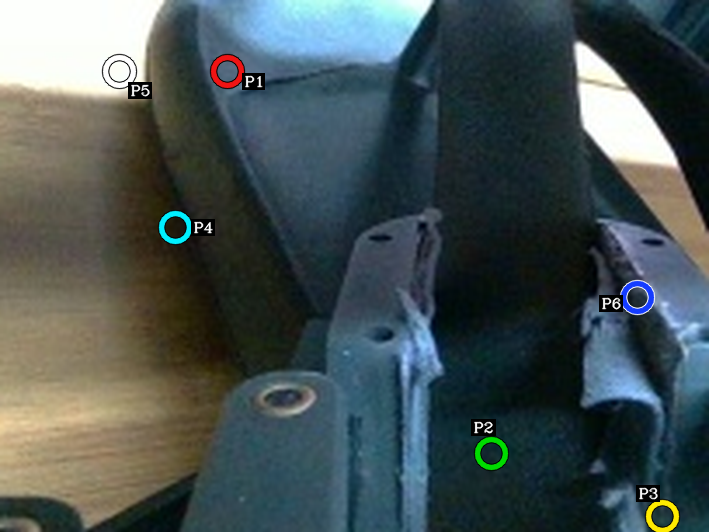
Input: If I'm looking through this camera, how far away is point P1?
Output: 17.6 cm from the camera.
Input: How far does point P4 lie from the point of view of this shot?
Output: 15.4 cm.
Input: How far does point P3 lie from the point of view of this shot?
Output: Its depth is about 7.7 cm.
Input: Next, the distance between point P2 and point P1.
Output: It's about 11.7 cm.
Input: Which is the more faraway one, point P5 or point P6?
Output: point P5
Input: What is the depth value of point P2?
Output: Depth: 9.0 cm.
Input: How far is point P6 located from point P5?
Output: Approximately 13.7 cm.
